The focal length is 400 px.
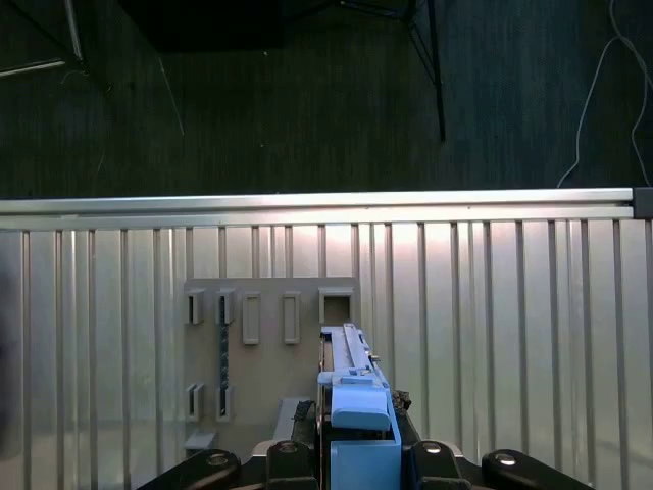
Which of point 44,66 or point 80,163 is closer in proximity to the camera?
point 44,66

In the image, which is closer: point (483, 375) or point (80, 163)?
point (483, 375)

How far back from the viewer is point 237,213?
0.484m

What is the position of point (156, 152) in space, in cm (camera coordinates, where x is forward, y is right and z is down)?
(130.4, -55.3, -31.5)

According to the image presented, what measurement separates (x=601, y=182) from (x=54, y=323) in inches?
59.77

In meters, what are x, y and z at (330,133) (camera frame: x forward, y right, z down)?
(1.303, 0.011, -0.376)

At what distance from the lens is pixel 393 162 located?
1.302 metres

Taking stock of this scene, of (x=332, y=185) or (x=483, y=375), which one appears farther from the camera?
(x=332, y=185)

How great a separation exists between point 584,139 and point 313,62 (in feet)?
3.029

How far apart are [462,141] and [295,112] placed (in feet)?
1.807

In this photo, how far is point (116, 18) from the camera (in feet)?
4.321

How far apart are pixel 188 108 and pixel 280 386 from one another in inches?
43.86

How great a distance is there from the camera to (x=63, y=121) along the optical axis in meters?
1.307

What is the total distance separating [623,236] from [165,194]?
121.2 centimetres

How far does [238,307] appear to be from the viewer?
1.543ft

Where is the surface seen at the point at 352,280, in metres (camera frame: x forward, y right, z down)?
(0.476, 0.030, 0.036)

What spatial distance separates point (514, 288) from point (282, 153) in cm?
96.7

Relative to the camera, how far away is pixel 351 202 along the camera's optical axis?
48.2 cm

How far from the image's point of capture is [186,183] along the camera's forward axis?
1301mm

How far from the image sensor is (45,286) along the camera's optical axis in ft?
1.573

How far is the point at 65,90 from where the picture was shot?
4.298 feet

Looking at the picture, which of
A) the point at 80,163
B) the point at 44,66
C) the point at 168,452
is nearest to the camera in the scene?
the point at 168,452

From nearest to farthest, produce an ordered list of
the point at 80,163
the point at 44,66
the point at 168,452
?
the point at 168,452 → the point at 44,66 → the point at 80,163
